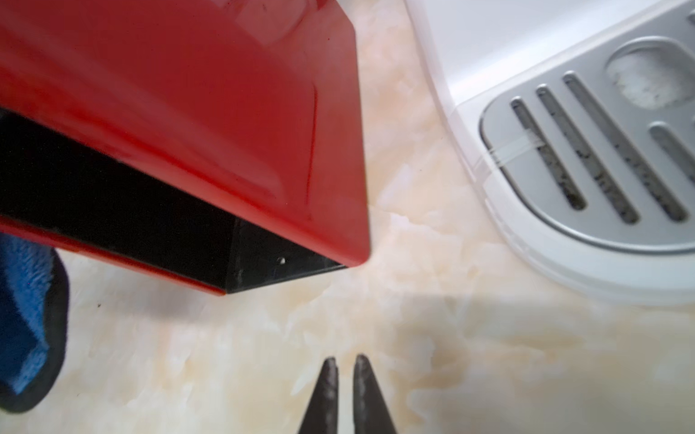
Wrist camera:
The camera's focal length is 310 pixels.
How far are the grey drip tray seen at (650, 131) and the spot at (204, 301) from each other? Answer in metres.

0.228m

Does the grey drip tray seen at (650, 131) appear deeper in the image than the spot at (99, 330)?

No

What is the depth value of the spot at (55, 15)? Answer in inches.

2.6in

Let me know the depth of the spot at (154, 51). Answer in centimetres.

8.1cm

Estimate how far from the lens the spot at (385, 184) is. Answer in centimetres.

16.1cm

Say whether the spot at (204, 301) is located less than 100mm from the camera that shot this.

No

